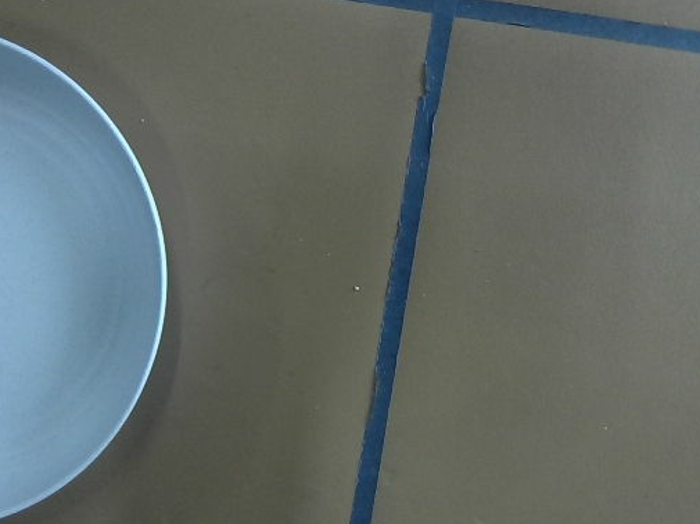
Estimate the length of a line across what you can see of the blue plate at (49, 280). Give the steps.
True size: about 19.6 cm
Opposite edges: (48, 64), (48, 495)
Size in the image = 495 - 64 = 431 px
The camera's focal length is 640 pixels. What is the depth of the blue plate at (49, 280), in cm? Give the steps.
Depth = focal length * true size / size in the image = 640 * 19.6 / 431 = 29.1 cm
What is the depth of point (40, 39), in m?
0.31
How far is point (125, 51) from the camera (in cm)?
30.9
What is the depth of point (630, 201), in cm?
30.6
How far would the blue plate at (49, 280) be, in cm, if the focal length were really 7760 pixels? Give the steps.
Depth = focal length * true size / size in the image = 7760 * 19.6 / 431 = 352.9 cm
